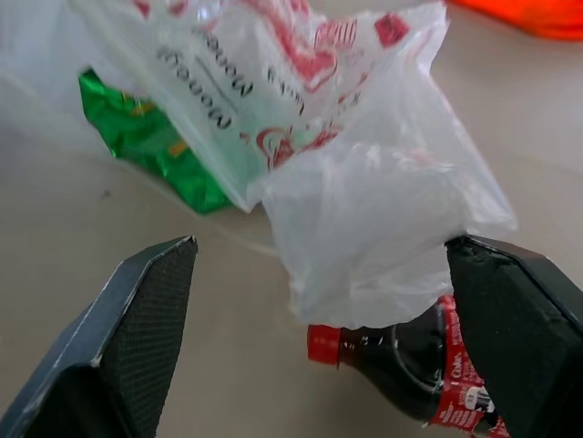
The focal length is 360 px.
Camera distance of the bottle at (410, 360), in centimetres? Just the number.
13.3

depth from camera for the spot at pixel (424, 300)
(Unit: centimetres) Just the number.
11.1

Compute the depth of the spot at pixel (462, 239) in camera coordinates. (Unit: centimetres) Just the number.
9.2

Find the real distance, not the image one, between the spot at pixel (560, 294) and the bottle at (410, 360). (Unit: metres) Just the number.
0.081

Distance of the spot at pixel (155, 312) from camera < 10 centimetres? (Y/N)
Y

